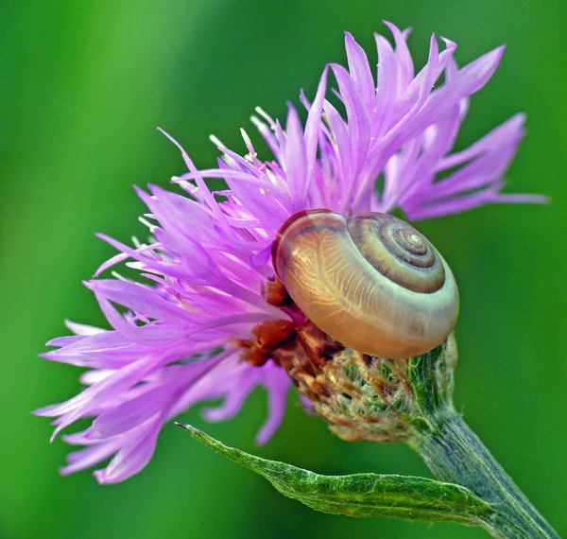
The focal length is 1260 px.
> Calculate the distance from the snail shell located at (367,282) to the purple flower located at (243,231).
~1.2 cm.
> What's the camera depth reading for the purple flower?
~8.9 cm.
> I'd like to know the distance between the green leaf located at (361,491) and the green stem located at (467,456).
~1.1 cm.
> How far away from the viewer does the green stem located at (467,456) sit?
~8.8 cm.
> Camera-to-snail shell range?
~8.1 cm.
> What distance separates pixel (94,449) from pixel (424,262)?
~3.4 cm.
> From the camera, how far is the green leaf located at (361,491)?
~8.1 cm.
